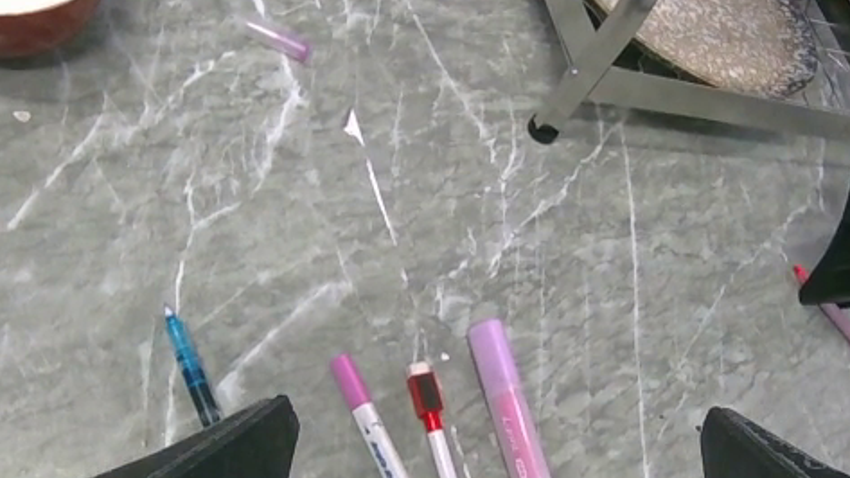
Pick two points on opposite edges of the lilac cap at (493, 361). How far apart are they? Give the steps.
Physical size ≈ 4.2 cm
Opposite edges: (483, 322), (502, 390)
Size in pixels = √((502 - 483)² + (390 - 322)²) = 71 px
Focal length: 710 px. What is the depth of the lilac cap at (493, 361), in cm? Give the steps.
Distance = focal length × physical size / size in pixels = 710 × 4.2 / 71 = 42.0 cm
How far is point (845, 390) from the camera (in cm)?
56.9
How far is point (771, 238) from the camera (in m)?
0.595
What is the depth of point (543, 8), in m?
0.572
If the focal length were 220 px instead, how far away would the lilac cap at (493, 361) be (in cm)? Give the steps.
Distance = focal length × physical size / size in pixels = 220 × 4.2 / 71 = 13.0 cm
